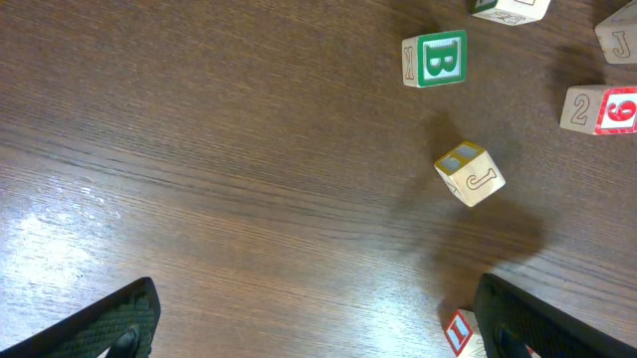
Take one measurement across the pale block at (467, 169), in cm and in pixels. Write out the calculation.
Real size: about 4.0 cm
Edge pixels: (454, 149), (486, 197)
Apparent size = sqrt((486 - 454)^2 + (197 - 149)^2) = 58 px
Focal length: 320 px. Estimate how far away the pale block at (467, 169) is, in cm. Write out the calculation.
Depth = focal length * real size / apparent size = 320 * 4.0 / 58 = 22.1 cm
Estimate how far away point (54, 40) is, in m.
0.208
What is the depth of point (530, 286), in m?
0.289
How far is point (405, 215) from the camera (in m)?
0.260
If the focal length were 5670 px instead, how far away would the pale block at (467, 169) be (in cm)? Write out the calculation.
Depth = focal length * real size / apparent size = 5670 * 4.0 / 58 = 391.0 cm
